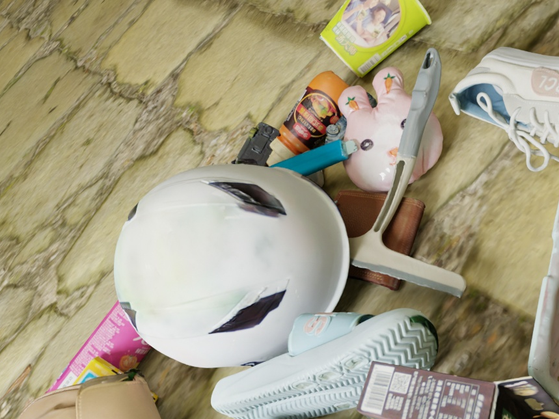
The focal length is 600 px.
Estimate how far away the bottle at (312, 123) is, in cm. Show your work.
Endpoints: (331, 70), (269, 165)
Real size ≈ 15.0 cm
Size in pixels = √((331 - 269)² + (165 - 70)²) = 113 px
Distance = focal length · real size / size in pixels = 600 · 15.0 / 113 = 79.6 cm
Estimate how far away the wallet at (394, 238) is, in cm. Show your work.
Endpoints: (379, 193), (379, 285)
Real size ≈ 10.2 cm
Size in pixels = 285 - 193 = 92 px
Distance = focal length · real size / size in pixels = 600 · 10.2 / 92 = 66.5 cm
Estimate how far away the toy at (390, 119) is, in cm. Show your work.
Endpoints: (386, 67), (386, 192)
Real size ≈ 14.7 cm
Size in pixels = 192 - 67 = 125 px
Distance = focal length · real size / size in pixels = 600 · 14.7 / 125 = 70.6 cm
